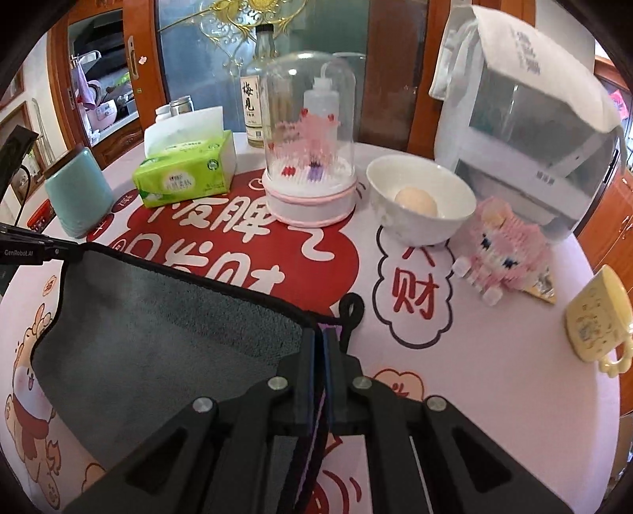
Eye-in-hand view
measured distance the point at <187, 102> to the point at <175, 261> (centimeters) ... 39.7
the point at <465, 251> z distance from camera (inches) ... 9.1
